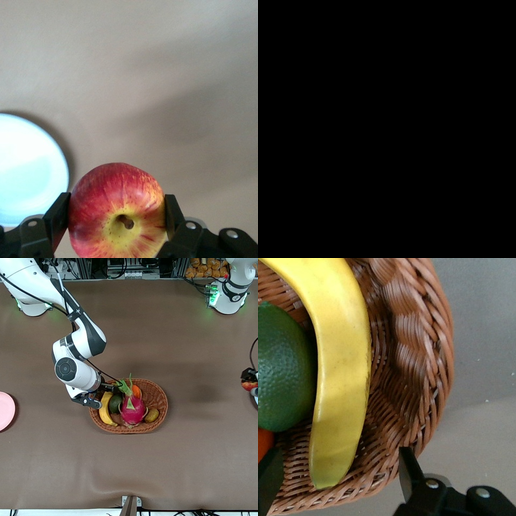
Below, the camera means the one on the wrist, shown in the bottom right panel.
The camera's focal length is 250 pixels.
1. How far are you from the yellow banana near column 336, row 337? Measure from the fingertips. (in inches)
approx 3.0 inches
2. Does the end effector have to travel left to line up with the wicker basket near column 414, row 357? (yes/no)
No.
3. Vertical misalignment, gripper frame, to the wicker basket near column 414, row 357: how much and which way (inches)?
Approximately 2.5 inches up.
